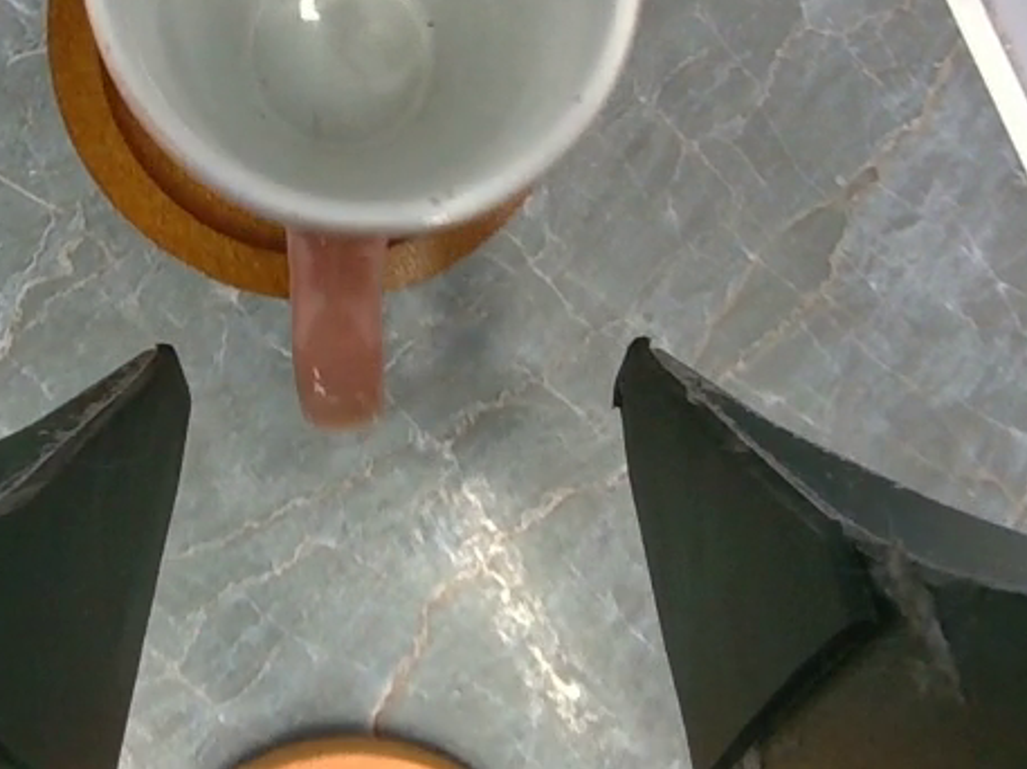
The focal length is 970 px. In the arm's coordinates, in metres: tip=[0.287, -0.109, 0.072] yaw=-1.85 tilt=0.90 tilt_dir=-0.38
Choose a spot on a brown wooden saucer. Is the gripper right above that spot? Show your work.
Brown wooden saucer: pixel (189, 221)
Spot straight below the gripper: (368, 337)
Error right in the picture ≈ -0.037 m
Error up in the picture ≈ 0.025 m
Picture right, in the arm's axes = (cos(yaw), sin(yaw)) = (cos(-1.85), sin(-1.85)) = (-0.276, -0.961)
Picture up, in the arm's axes = (-sin(yaw), cos(yaw)) = (0.961, -0.276)
Move = error right × picture right + error up × picture up = -0.037 × (-0.276, -0.961) + 0.025 × (0.961, -0.276) = (0.034, 0.029) m
Target = tip + move = (0.287, -0.109) + (0.034, 0.029) = (0.321, -0.080) m
Distance to move = √(0.034² + 0.029²) = 0.045 m
Lined up (within 0.02 m)? 0.045 ≥ 0.02, so no
